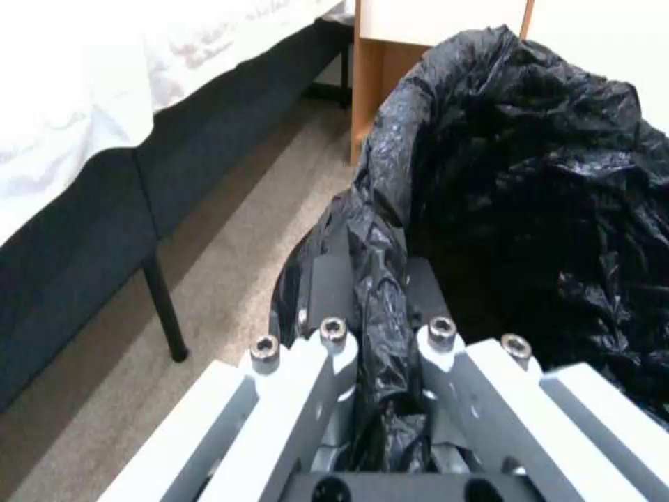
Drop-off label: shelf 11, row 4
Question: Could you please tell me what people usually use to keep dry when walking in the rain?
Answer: An umbrella or raincoat

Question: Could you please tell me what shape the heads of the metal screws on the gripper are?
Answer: The screw heads are round.

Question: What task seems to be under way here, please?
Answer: Handling a bin liner

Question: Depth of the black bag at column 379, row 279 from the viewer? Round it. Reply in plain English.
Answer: About 10 centimetres from the camera.

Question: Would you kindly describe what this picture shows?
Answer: A gripper with white and grey arms is holding the edge of a black plastic bag, with a bed draped in white fabric to the left and wooden furniture behind.

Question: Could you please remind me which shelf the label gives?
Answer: Shelf 11

